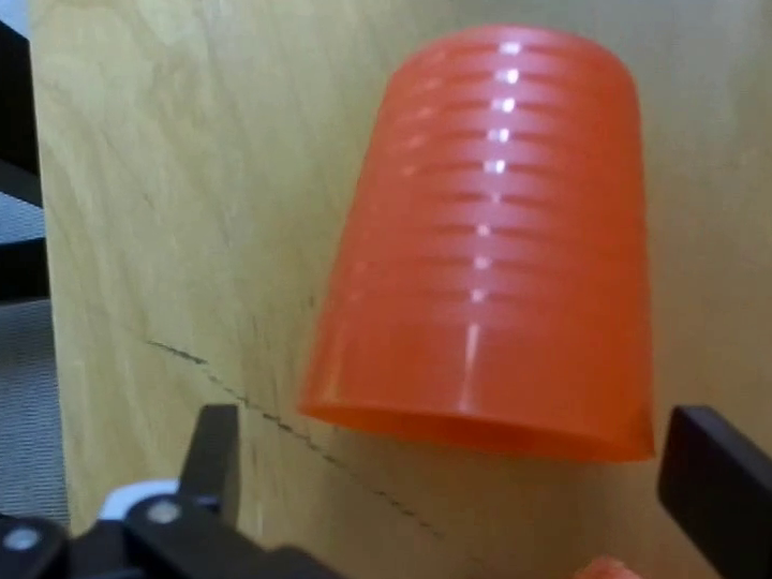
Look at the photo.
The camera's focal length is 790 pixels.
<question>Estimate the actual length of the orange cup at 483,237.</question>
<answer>9.8 centimetres end to end.</answer>
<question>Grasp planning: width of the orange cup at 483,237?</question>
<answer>Close to 6.2 centimetres.</answer>
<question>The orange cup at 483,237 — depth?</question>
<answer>The depth is 14.7 centimetres.</answer>
